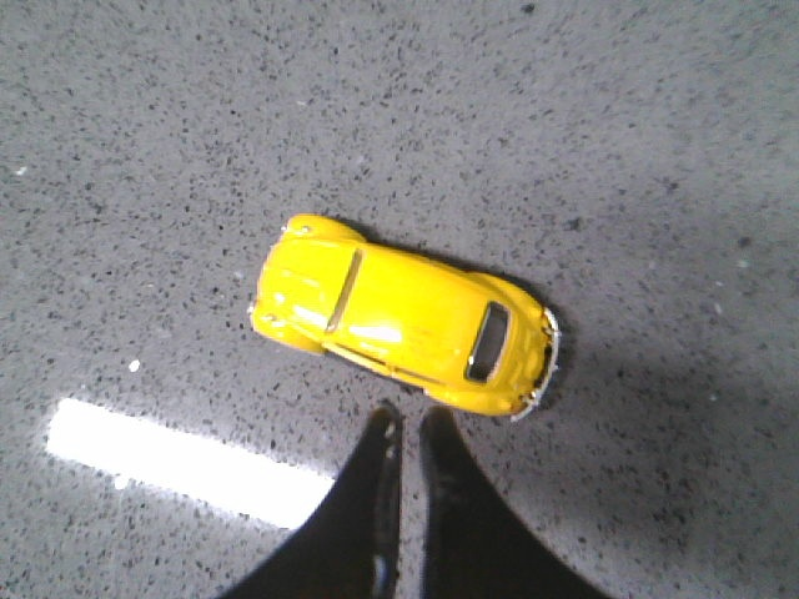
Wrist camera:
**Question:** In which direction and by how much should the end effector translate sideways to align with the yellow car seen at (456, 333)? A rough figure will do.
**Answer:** Right 17 millimetres.

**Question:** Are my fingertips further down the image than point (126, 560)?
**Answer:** No.

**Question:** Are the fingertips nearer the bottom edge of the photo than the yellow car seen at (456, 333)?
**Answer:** Yes.

